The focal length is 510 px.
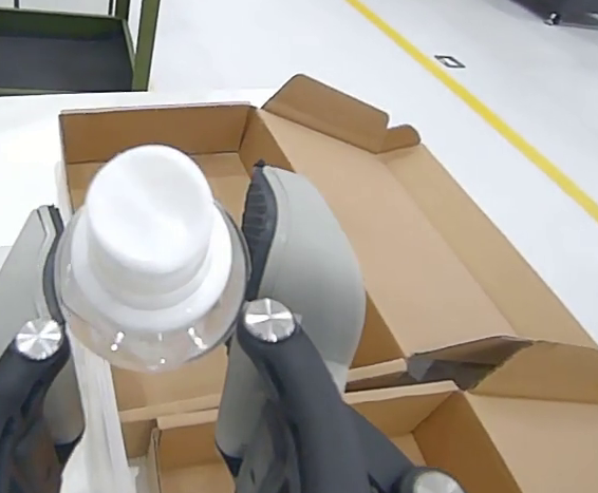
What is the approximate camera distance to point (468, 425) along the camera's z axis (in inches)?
14.59

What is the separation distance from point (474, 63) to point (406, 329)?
2.439 meters

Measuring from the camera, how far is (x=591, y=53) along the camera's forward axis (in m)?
3.016

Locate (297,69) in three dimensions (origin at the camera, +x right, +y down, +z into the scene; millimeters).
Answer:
(-12, -732, 2094)

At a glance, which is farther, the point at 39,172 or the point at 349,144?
the point at 349,144

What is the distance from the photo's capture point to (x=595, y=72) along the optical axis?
2.833 metres

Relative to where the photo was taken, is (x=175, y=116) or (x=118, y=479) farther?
(x=175, y=116)

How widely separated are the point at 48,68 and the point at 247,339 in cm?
102.1

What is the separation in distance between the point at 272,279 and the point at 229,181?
1.491 feet

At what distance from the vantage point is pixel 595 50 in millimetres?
3077

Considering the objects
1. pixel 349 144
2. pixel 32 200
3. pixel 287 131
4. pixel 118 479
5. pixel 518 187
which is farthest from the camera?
pixel 518 187

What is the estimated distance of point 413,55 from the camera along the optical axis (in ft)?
8.014

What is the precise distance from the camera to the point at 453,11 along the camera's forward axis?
3000 millimetres

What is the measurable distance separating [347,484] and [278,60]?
7.213 ft

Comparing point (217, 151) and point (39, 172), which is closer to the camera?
point (39, 172)

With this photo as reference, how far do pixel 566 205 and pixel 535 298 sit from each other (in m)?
1.484

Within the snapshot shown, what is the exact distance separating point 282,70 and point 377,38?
679 millimetres

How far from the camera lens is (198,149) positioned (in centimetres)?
55.7

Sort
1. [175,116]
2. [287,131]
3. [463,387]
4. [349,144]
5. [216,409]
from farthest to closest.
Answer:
[349,144], [287,131], [175,116], [463,387], [216,409]

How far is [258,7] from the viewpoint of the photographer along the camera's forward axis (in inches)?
96.38

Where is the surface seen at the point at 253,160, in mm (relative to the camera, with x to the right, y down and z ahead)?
(-53, -94, 561)

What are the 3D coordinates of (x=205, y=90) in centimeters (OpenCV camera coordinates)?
(-34.7, -57.8, 181.8)

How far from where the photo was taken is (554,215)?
1820 mm
